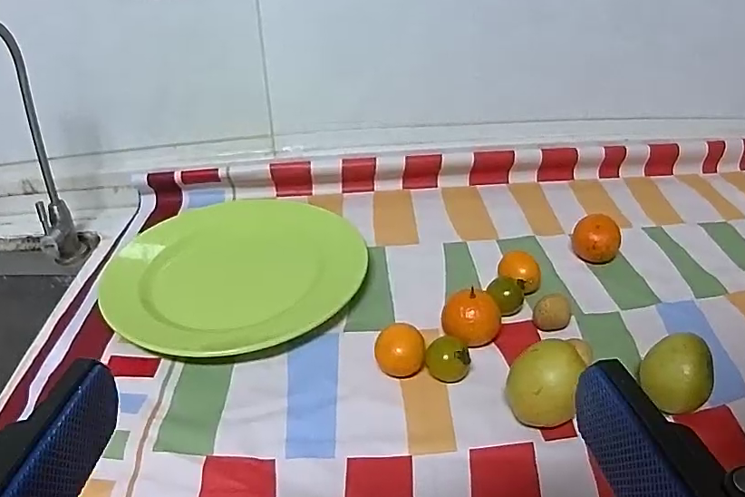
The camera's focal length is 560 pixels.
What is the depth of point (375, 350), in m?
0.340
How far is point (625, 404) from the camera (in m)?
0.087
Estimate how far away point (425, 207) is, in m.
0.546
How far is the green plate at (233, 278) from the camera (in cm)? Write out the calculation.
Physical size ~ 21.9 cm
Opposite edges: (100, 310), (366, 247)
Apparent size = sqrt((366 - 100)**2 + (310 - 247)**2) = 273 px
Depth = focal length * physical size / apparent size = 560 * 21.9 / 273 = 44.9 cm
